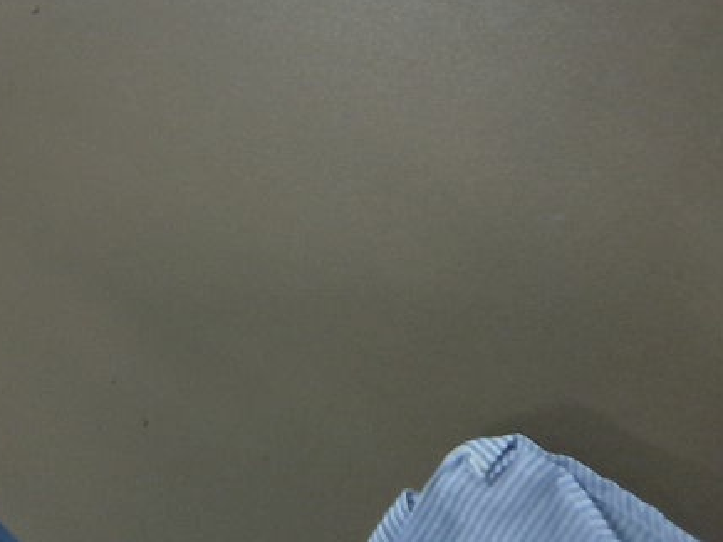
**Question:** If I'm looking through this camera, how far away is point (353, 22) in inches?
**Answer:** 10.2

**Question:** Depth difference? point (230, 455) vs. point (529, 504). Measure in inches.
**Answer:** 2.1

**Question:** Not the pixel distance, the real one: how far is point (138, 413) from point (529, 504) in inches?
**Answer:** 5.7

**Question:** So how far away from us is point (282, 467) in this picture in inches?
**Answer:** 10.3

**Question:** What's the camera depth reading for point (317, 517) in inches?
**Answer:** 10.0

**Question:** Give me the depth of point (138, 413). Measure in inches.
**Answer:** 11.3

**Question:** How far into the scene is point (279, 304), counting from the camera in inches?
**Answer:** 10.4

